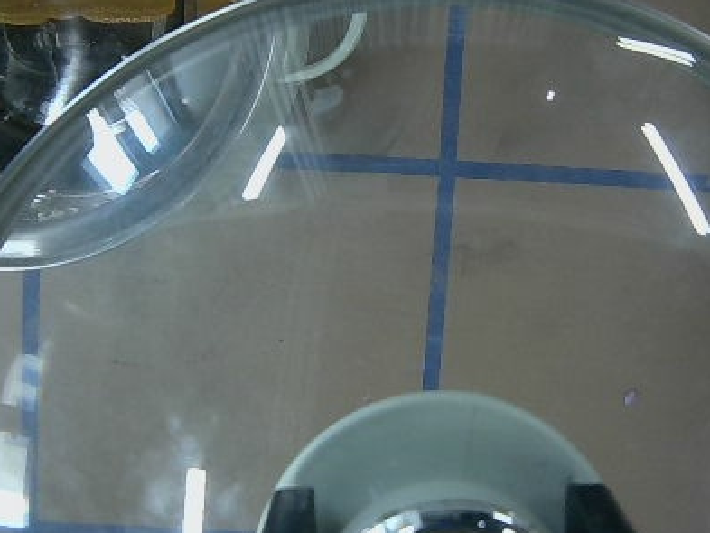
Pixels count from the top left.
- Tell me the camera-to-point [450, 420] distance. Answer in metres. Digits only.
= 0.155
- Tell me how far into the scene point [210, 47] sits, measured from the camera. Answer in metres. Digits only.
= 0.200
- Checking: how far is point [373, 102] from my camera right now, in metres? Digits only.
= 0.464
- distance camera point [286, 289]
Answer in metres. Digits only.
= 0.456
